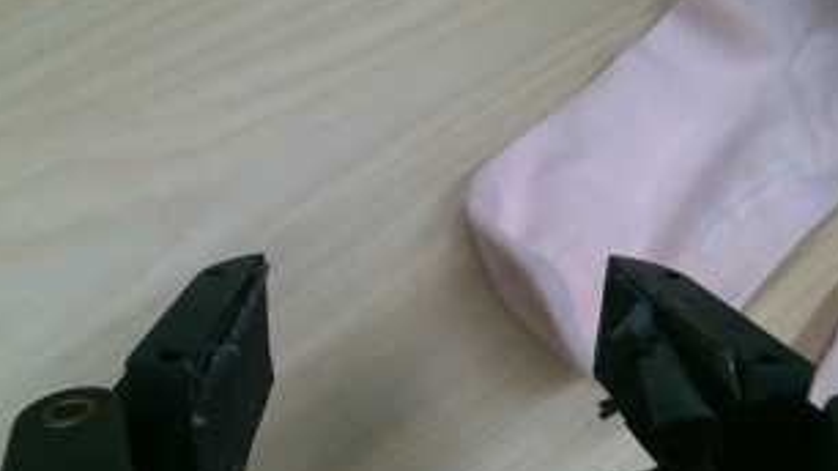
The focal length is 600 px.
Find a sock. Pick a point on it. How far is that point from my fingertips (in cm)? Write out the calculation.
Where the fingertips would meet: pixel (434, 308), depth ≈ 11.4 cm
Sock: pixel (707, 149), depth ≈ 18.3 cm
Ahead = object depth − fingertip depth = 18.3 − 11.4 = 6.9 cm
Right of the fingertips ≈ 9.1 cm
Down from the fingertips ≈ -4.5 cm
Distance = √(ahead² + right² + down²) = √(6.9² + 9.1² + (-4.5)²) = 12.3 cm
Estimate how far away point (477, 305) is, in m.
0.158
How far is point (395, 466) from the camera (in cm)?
14.3
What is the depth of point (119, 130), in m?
0.160
